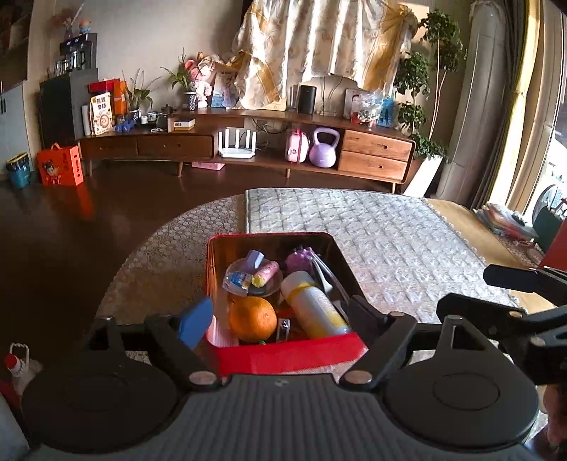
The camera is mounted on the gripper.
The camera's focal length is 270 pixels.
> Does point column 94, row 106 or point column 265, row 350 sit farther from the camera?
Point column 94, row 106
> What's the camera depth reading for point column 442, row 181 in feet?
Roughly 6.0ft
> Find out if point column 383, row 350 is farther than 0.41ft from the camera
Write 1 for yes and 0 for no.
0
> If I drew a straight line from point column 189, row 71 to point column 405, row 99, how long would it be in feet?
Roughly 5.3ft
